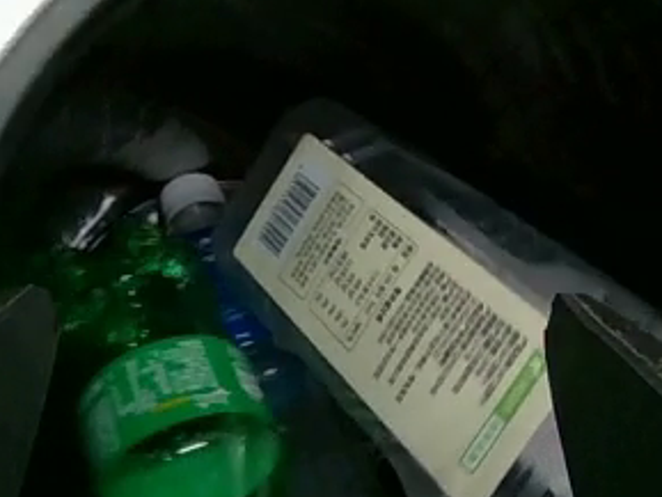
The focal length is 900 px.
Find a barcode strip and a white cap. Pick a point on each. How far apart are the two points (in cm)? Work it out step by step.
Barcode strip: pixel (303, 191), depth ≈ 33.4 cm
White cap: pixel (195, 188), depth ≈ 41.2 cm
Difference across the image ≈ 5.1 cm
Depth difference = 41.2 - 33.4 = 7.8 cm
Straight-line distance = √(difference across the image² + depth difference²) = √(5.1² + 7.8²) = 9.3 cm
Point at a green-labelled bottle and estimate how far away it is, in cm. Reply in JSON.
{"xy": [179, 436], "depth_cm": 28.3}
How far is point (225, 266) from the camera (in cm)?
35.4
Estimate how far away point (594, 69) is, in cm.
29.0
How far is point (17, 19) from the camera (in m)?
0.443
